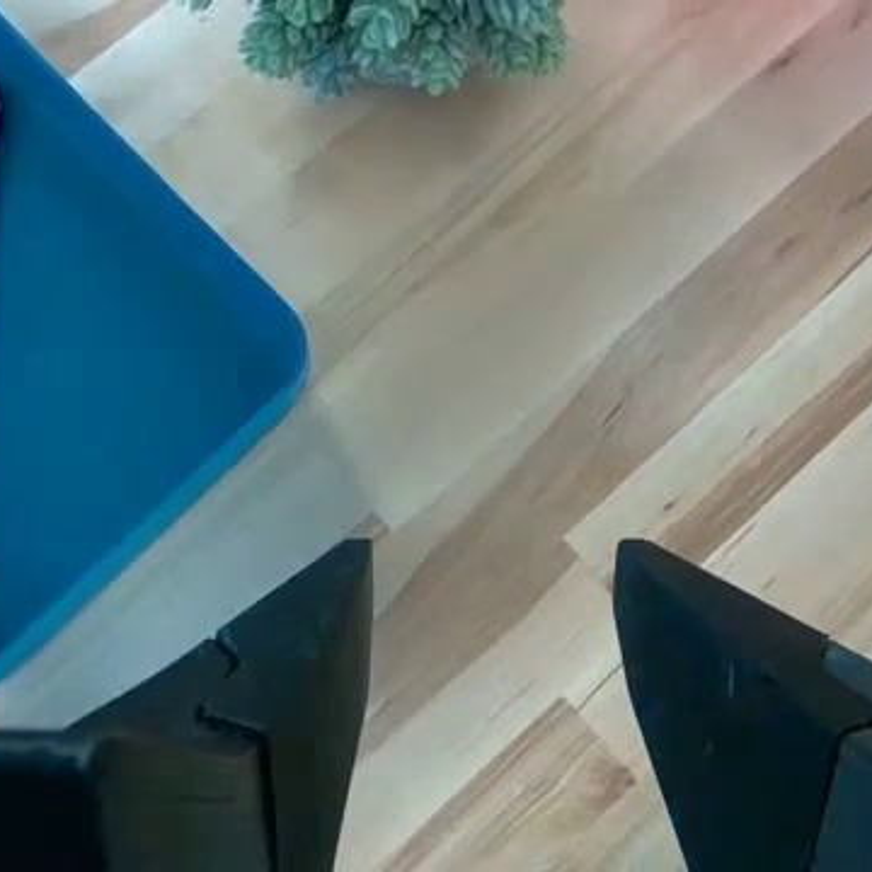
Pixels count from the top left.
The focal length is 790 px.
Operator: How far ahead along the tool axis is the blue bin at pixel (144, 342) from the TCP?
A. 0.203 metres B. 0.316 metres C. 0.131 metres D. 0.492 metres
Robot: A
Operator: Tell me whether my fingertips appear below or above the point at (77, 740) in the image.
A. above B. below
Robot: A
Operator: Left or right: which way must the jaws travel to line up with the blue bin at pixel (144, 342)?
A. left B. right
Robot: A
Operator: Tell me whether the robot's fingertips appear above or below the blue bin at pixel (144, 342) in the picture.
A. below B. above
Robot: A
